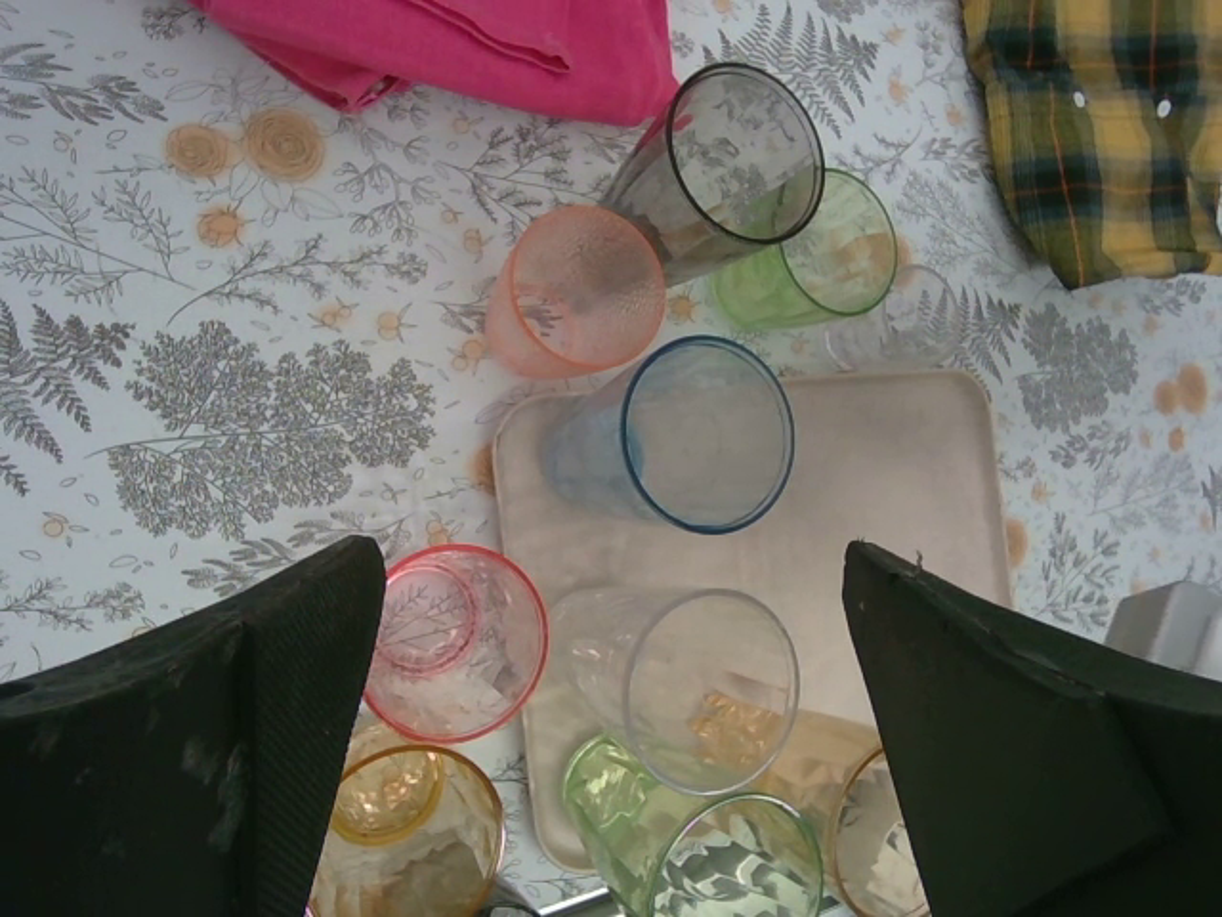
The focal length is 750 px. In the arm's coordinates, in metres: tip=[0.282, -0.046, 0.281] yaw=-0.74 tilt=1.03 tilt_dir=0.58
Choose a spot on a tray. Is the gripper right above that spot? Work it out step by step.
Tray: pixel (898, 478)
Going straight down, the gripper lands at: (446, 548)
Offset right in the image ≈ 0.332 m
Offset up in the image ≈ 0.049 m
Image right, in the arm's axes = (cos(yaw), sin(yaw)) = (cos(-0.74), sin(-0.74)) = (0.738, -0.674)
Image up, in the arm's axes = (-sin(yaw), cos(yaw)) = (0.674, 0.738)
Move = offset right × image right + offset up × image up = 0.332 × (0.738, -0.674) + 0.049 × (0.674, 0.738) = (0.278, -0.188) m
New position = tip + move = (0.282, -0.046) + (0.278, -0.188) = (0.560, -0.234) m
Distance to move = √(0.278² + (-0.188)²) = 0.336 m
Lined up (within 0.02 m)? 0.336 ≥ 0.02, so no
